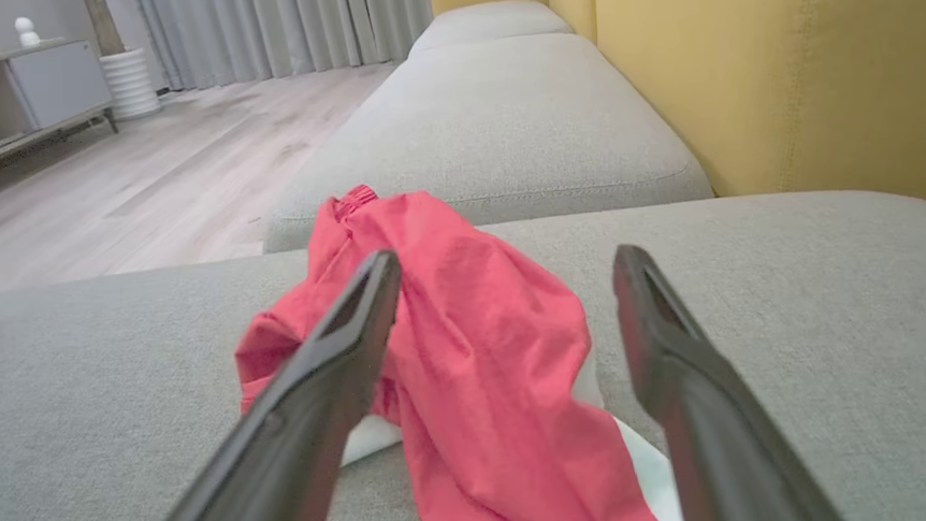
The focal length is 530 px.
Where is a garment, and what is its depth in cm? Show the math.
Position in the image: (489, 350)
Opposite edges: (414, 502), (574, 294)
Span in the image = sqrt((574 - 414)^2 + (502 - 294)^2) = 262 px
True span ≈ 10.8 cm
Distance from the camera = focal length * true span / span in the image = 530 * 10.8 / 262 = 21.8 cm
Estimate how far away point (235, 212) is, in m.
1.53
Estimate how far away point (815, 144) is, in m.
0.55
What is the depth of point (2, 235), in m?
1.63
